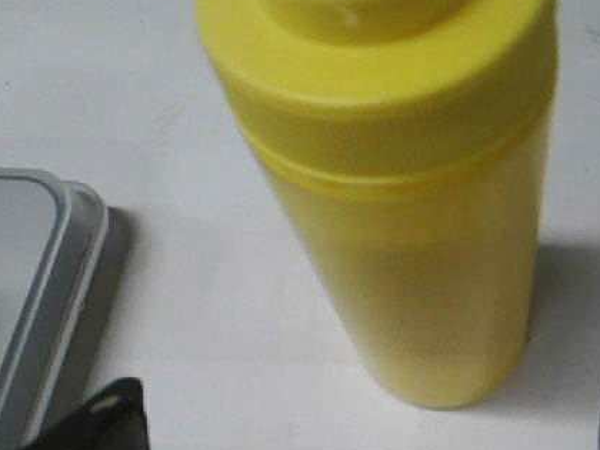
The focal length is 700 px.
Sideways, where's the bottle at (382,40) compared to the fingertips in centimeters? Return JSON. Positive means right. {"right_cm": -0.2}
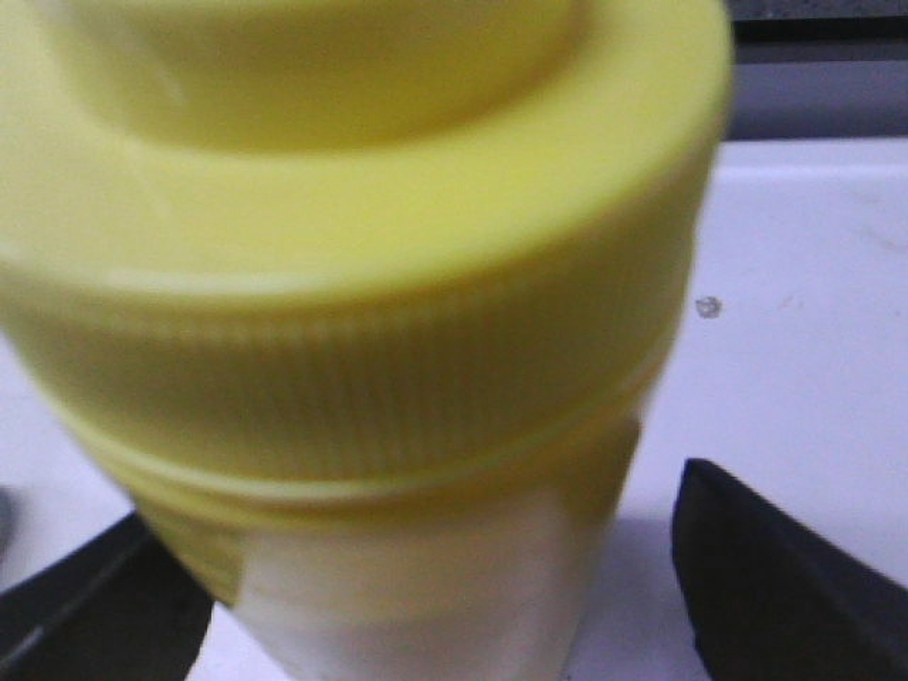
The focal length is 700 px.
Sideways, where's the bottle at (345,258) compared to the fingertips in centimeters? Return JSON. Count right as positive. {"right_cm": -2.1}
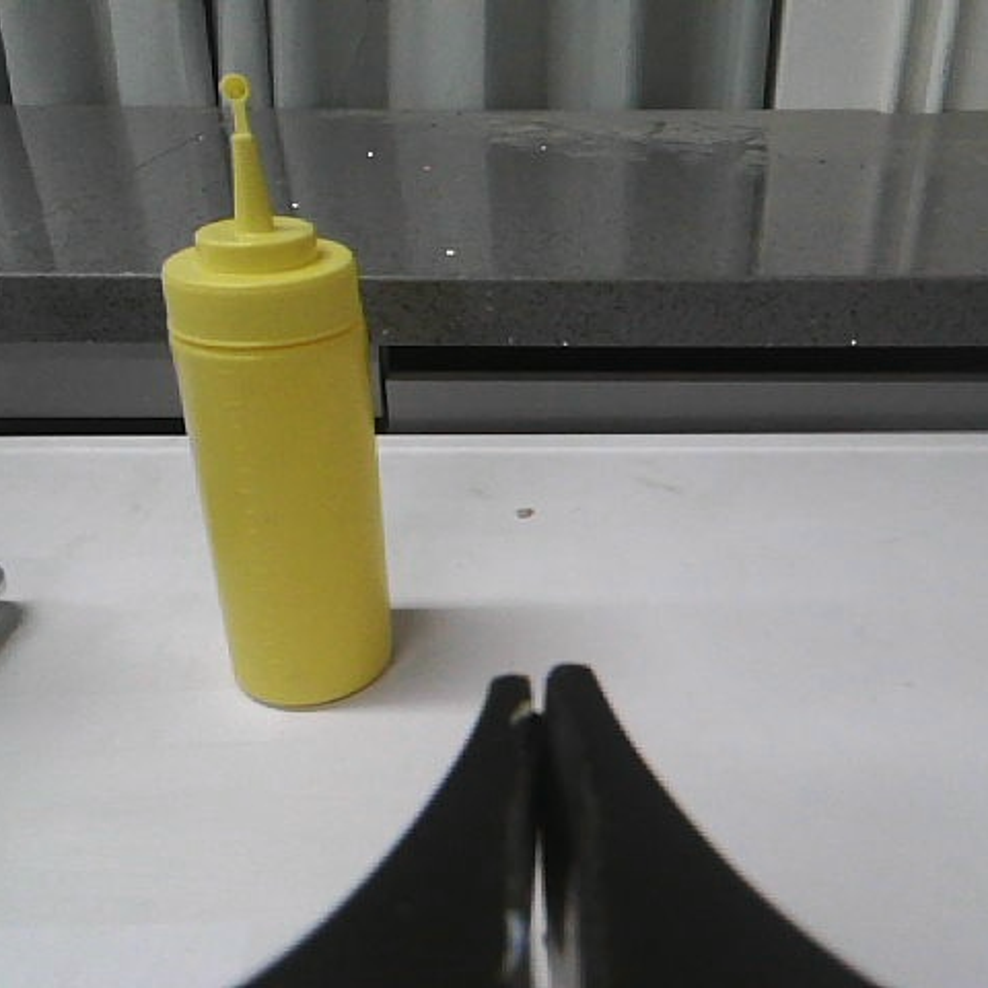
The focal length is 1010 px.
Sideways, where's the bottle at (266,320) compared to the fingertips in centimeters? Return JSON. Count right as positive. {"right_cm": -8.8}
